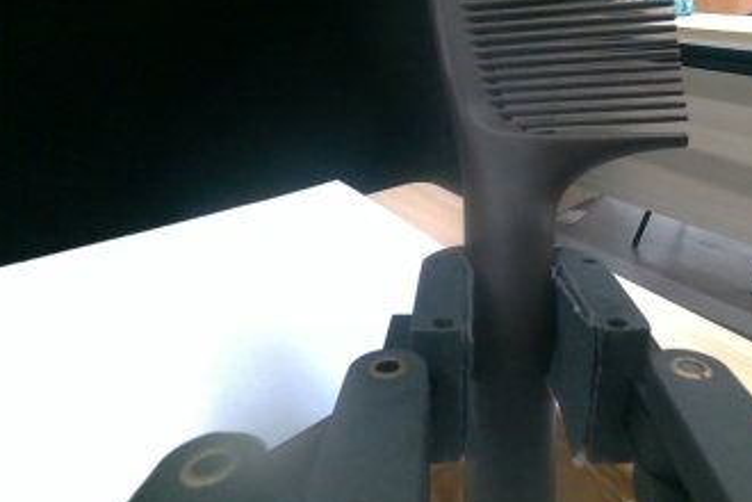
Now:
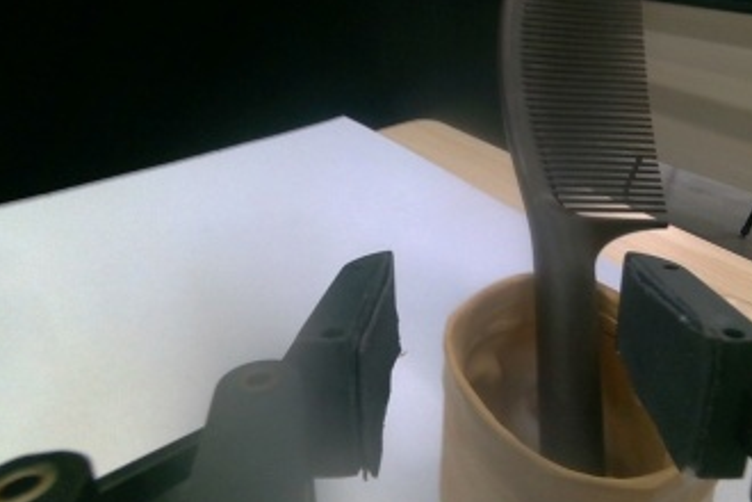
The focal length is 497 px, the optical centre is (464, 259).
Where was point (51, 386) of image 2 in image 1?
out of view
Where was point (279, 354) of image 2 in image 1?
hidden
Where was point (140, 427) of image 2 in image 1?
out of view
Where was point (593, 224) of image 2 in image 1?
moved
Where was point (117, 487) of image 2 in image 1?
on the gripper
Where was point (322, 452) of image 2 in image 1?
on the gripper
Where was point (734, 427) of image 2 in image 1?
on the gripper
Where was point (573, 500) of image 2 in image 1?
out of view
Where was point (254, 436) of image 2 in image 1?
on the gripper
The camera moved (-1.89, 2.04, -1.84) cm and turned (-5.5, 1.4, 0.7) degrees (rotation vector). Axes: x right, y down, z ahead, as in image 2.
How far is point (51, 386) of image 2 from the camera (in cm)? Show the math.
In image 1: out of view, so can't triangulate
Depth by eye ~ 22.0 cm
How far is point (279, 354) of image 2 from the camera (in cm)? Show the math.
In image 1: hidden, so can't triangulate
Depth by eye ~ 23.5 cm
